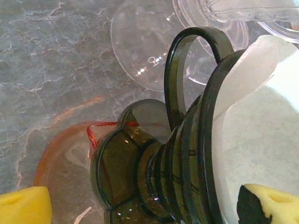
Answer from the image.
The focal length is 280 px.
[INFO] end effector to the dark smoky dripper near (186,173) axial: 0.8 centimetres
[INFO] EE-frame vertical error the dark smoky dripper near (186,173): 0.4 centimetres up
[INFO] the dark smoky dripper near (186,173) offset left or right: 1.5 centimetres right
